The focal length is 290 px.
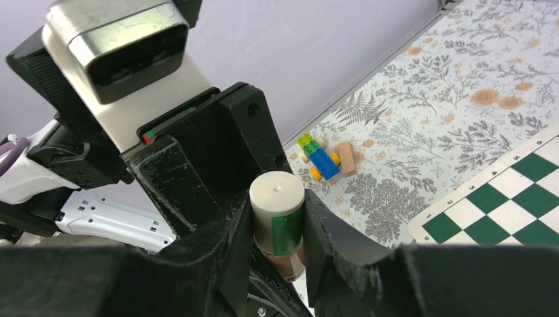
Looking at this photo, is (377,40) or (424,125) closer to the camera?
(424,125)

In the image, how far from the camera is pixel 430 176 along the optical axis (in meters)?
0.471

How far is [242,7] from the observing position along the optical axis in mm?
598

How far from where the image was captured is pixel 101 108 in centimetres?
13.0

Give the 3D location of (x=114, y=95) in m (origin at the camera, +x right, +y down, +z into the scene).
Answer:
(-0.071, -0.027, 0.126)

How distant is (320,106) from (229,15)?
0.327 meters

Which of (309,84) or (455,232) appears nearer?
(455,232)

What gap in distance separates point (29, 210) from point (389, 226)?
51.3 cm

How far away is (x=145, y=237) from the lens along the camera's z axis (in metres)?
0.420

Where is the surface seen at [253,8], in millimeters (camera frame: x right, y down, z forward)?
(-55, -310, 606)

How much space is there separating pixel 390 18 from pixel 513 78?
346 mm

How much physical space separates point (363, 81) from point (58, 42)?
69.1 cm

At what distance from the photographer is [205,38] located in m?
0.600

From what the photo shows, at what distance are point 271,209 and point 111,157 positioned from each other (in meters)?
0.184

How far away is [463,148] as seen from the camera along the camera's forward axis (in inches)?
18.50

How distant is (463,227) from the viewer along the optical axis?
401 mm

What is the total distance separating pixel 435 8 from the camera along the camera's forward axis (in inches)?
30.48

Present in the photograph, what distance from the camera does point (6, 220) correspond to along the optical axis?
38.3 centimetres

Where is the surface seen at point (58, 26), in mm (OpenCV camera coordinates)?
(-72, -43, 95)

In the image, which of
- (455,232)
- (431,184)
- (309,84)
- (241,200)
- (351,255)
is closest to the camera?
(351,255)

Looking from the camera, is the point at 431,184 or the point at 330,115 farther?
the point at 330,115

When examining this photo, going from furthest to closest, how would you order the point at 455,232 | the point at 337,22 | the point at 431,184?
1. the point at 337,22
2. the point at 431,184
3. the point at 455,232

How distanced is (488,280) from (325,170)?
51.0cm
